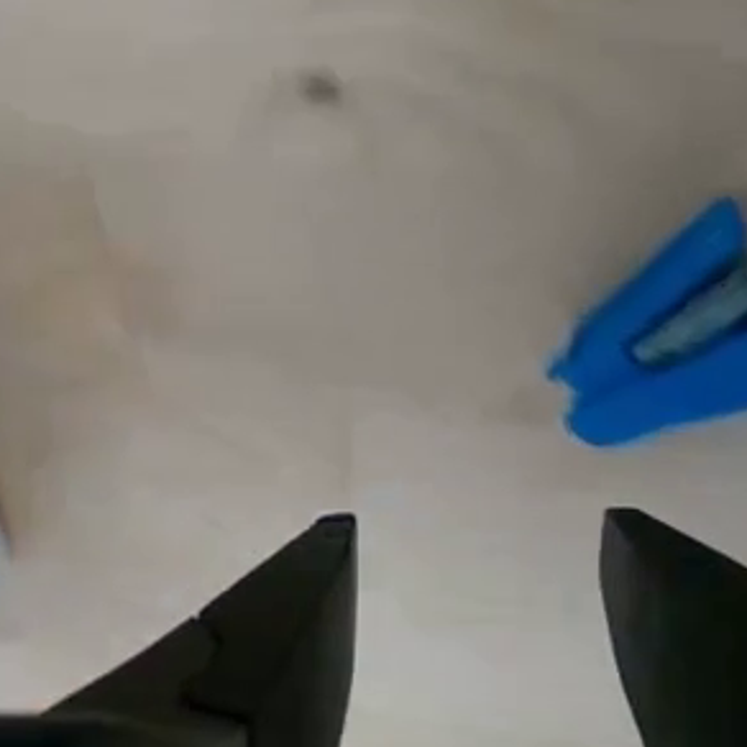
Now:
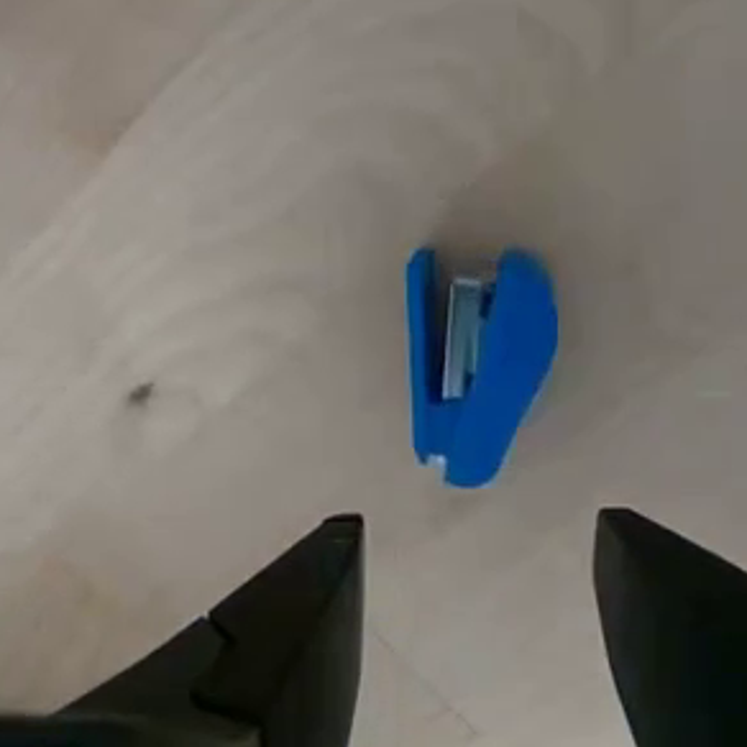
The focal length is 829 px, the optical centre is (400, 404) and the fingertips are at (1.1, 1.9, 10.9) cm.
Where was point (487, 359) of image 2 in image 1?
[717, 363]
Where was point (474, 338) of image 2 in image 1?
[712, 329]
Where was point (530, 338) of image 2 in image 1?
out of view
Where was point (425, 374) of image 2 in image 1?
[640, 326]
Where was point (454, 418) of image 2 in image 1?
[629, 379]
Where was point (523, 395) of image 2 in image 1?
[716, 406]
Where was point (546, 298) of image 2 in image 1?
out of view
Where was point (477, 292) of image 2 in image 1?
out of view
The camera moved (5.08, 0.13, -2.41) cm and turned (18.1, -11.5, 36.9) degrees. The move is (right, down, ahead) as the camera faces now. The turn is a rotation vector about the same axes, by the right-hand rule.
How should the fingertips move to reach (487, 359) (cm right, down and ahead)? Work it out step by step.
Same point in image 1: (717, 363)
Lens distortion: small
With the camera's turn undone = (717, 363) rotated by (-18.1, 11.5, -36.9) degrees = (898, 361)
Disparity in x = 898 - 487 = 411 px
Pixels from centre = 898 - 400 = 498 px
Depth = (focal length × move right - pixels from centre × move ahead) / disparity = (829 × 5.08 - 498 × (-2.41)) / 411 = (4211.32 - (-1200.18)) / 411 = 5411.5 / 411 = 13.2 cm
Right of the camera = (x - centre x) × depth / focal length = (487 - 400) × 13.2 / 829 = 1.4 cm
Down from the camera = (y - centre y) × depth / focal length = (359 - 404) × 13.2 / 829 = -0.7 cm
From the fingertips = (right, down, depth) - fingertips = (1.4, -0.7, 13.2) - (1.1, 1.9, 10.9) = (0.3, -2.6, 2.3) cm
Between the fingers? no
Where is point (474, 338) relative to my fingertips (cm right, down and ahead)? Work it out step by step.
Same point in image 1: (712, 329)
Lens distortion: small
With the camera's turn undone = (712, 329) rotated by (-18.1, 11.5, -36.9) degrees = (866, 338)
Disparity in x = 866 - 474 = 392 px
Pixels from centre = 866 - 400 = 466 px
Depth = (focal length × move right - pixels from centre × move ahead) / disparity = (829 × 5.08 - 466 × (-2.41)) / 392 = (4211.32 - (-1123.06)) / 392 = 5334.38 / 392 = 13.6 cm
Right of the camera = (x - centre x) × depth / focal length = (474 - 400) × 13.6 / 829 = 1.2 cm
Down from the camera = (y - centre y) × depth / focal length = (338 - 404) × 13.6 / 829 = -1.1 cm
From the fingertips = (right, down, depth) - fingertips = (1.2, -1.1, 13.6) - (1.1, 1.9, 10.9) = (0.1, -3.0, 2.7) cm
Between the fingers? no
